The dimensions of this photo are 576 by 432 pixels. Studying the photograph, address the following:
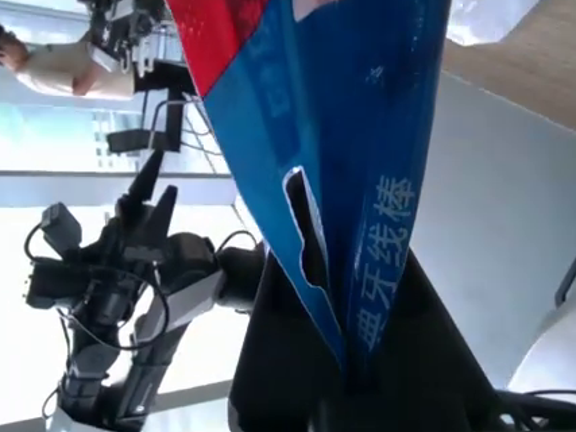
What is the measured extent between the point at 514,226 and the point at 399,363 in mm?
1354

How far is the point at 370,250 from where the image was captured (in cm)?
7.2

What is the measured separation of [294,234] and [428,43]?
3.5cm

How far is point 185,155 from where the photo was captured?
3.309 metres

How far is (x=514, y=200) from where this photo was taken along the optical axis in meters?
1.262

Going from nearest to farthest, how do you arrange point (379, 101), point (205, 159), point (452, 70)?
point (379, 101)
point (452, 70)
point (205, 159)

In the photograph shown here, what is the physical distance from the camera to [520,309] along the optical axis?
125.7cm

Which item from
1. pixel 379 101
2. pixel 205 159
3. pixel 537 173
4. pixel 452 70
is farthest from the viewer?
pixel 205 159

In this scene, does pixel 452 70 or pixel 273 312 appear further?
pixel 452 70

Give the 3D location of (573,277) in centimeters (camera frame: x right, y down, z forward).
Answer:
(68.7, 14.7, 105.1)

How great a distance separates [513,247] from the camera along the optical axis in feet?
4.175

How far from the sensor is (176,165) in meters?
3.221

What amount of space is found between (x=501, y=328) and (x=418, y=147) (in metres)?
1.431

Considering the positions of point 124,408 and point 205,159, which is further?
point 205,159

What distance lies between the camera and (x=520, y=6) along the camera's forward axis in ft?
1.387

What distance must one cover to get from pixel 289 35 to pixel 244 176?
0.022 meters

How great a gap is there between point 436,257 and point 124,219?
4.105 ft

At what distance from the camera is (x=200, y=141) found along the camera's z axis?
3.440 metres

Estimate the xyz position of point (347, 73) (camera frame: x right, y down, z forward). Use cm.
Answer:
(0.9, -2.2, 6.7)

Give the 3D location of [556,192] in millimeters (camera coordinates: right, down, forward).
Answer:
(705, -63, 1145)

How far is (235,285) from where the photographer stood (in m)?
0.577

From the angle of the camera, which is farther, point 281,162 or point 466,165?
point 466,165

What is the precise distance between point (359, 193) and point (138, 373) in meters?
0.578
